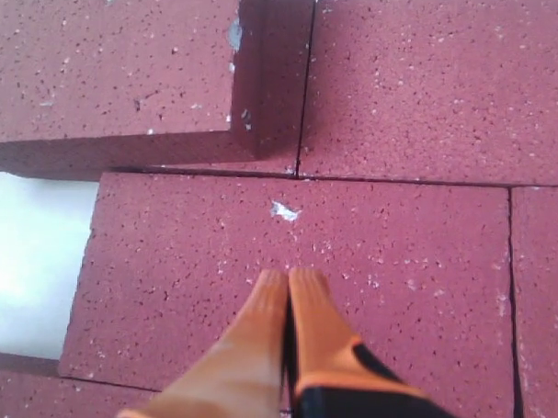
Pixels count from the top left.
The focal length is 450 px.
By how much, and which way, is the propped dark-red paver at column 550, row 217 off to the side of the gripper (cm)? Roughly is fine.
Answer:
13 centimeters to the right
How far apart sideways are the gripper tips and the brick at column 471, row 91, and in what direction (cm)? Roughly is fine.
Answer:
10 centimeters to the right
Report the brick at column 471, row 91's offset above or below the gripper's aim line in the end effector's frame. [cm] Roughly is fine.
Answer:
3 centimeters up
Quick check: fingertips to the brick at column 471, row 91, along the approach axis, how far (cm)? Roughly is fine.
Answer:
15 centimeters
